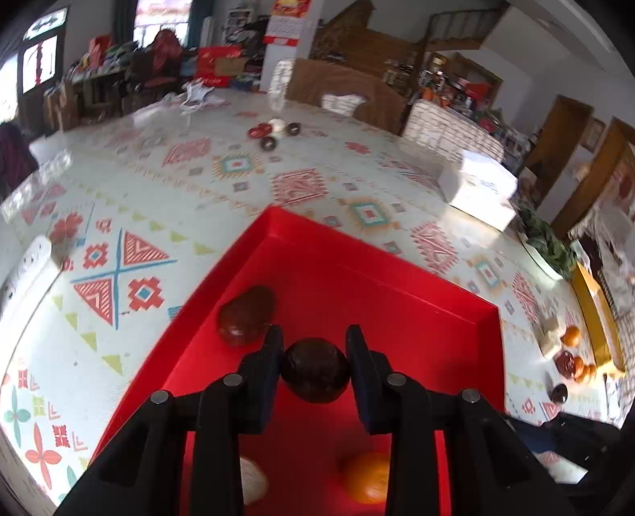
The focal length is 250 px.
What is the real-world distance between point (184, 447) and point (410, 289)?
205 mm

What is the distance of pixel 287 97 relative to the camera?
29.34 inches

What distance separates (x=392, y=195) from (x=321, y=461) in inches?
12.96

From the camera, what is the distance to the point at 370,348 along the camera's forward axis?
6.85 inches

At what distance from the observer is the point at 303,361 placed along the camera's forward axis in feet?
0.311

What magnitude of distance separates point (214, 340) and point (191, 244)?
0.096m

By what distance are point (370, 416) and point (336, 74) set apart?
91.9 centimetres

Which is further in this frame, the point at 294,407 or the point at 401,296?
the point at 401,296

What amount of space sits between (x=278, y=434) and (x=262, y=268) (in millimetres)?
127

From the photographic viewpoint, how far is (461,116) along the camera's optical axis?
6.767ft

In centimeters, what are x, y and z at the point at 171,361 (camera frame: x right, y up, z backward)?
(-9.0, -6.3, -12.5)

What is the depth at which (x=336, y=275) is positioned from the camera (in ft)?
0.696

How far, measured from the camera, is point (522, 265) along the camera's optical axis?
33.5 cm

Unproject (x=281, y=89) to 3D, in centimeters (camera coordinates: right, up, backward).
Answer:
(-12.8, 60.8, -74.0)

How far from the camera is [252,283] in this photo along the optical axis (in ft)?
0.613

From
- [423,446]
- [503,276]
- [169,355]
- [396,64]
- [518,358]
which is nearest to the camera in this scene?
[423,446]

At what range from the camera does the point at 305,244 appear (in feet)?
0.718

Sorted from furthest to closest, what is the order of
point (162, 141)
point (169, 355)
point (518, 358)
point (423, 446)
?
point (162, 141), point (518, 358), point (169, 355), point (423, 446)

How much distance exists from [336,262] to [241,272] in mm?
82

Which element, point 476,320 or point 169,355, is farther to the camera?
point 476,320

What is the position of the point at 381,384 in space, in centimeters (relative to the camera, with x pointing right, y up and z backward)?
(2.2, -4.4, -7.6)

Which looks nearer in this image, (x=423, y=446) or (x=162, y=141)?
(x=423, y=446)

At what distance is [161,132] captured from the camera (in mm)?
346
